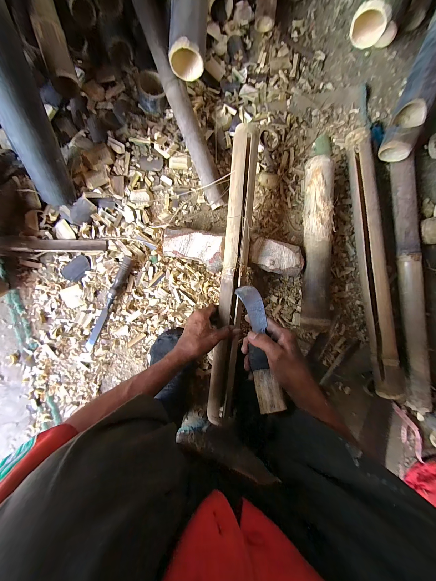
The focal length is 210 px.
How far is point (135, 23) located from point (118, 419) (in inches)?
29.80

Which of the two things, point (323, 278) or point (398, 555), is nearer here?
point (398, 555)

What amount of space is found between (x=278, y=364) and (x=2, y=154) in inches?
30.33

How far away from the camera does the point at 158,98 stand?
476 mm

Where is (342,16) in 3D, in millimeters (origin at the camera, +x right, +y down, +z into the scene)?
(320, -707, 538)

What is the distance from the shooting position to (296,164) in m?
0.536

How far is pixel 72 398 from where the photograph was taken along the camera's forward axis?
0.510m

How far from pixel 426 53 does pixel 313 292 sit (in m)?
0.553

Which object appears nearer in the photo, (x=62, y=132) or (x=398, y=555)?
(x=398, y=555)

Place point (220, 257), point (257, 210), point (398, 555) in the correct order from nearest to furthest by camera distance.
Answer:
1. point (398, 555)
2. point (220, 257)
3. point (257, 210)

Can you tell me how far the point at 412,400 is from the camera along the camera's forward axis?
527 millimetres

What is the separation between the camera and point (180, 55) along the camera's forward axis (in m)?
0.344

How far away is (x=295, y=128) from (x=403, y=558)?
0.718 metres

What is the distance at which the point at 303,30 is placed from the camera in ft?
1.733

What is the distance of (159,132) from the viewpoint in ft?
1.624

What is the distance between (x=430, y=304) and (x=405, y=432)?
0.349 meters

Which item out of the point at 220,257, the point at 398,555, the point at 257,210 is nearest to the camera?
the point at 398,555

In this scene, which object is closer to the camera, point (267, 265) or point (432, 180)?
point (267, 265)

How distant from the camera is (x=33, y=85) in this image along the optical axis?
0.339 m

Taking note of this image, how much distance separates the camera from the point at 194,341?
0.402m

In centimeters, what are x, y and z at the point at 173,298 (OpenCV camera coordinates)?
(-11.1, 1.9, 52.0)

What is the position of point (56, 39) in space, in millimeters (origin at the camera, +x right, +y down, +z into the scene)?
(-329, -512, 419)

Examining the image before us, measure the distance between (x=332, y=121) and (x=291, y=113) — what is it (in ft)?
0.374
